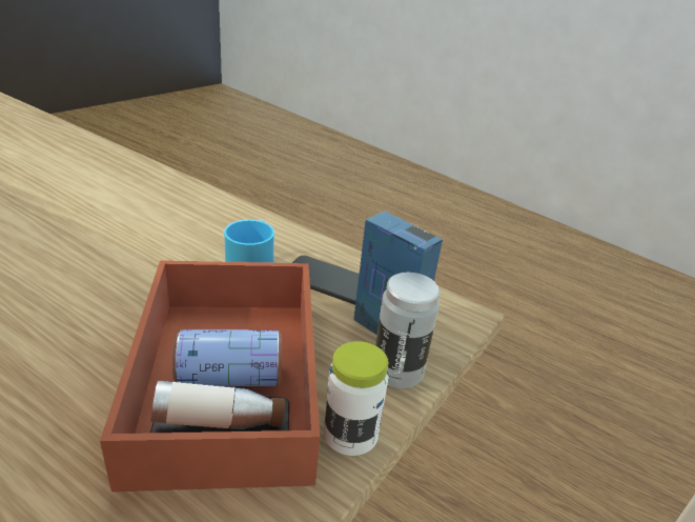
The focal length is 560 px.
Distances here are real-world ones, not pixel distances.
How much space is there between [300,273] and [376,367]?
10.18 inches

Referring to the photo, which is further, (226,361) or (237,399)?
(226,361)

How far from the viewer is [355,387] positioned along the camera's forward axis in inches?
21.90

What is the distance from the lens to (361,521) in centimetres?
153.4

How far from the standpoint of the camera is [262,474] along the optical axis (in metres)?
0.558

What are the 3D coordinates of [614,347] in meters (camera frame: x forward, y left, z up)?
(2.263, -1.075, -0.350)

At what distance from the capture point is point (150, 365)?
2.233 feet

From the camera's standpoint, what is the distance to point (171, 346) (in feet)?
2.382

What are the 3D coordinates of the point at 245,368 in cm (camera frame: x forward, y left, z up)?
(64.1, 11.6, -12.3)

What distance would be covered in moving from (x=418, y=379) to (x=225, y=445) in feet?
0.873

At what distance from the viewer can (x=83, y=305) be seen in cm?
78.4

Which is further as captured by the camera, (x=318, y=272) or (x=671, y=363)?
(x=671, y=363)

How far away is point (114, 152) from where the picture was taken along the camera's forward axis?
1.223 metres

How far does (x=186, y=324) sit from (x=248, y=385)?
0.158 meters

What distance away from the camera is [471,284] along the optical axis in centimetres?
255.6

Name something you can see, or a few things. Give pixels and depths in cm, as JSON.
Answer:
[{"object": "bottle", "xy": [215, 406], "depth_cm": 58.4}, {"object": "jar", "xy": [407, 326], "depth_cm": 64.2}, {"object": "can", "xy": [227, 358], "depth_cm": 63.8}]

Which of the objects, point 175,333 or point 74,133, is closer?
point 175,333

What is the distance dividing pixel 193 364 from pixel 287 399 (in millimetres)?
115
